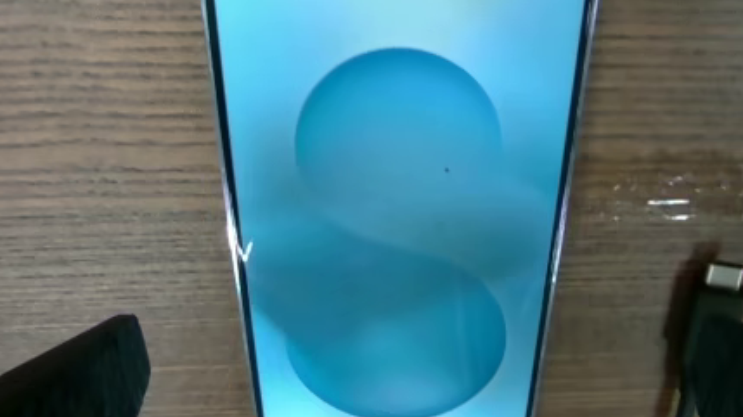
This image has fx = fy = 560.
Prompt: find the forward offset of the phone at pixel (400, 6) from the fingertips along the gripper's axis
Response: approximately 0.034 m

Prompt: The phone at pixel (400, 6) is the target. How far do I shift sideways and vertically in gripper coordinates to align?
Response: left by 0.003 m, then up by 0.050 m

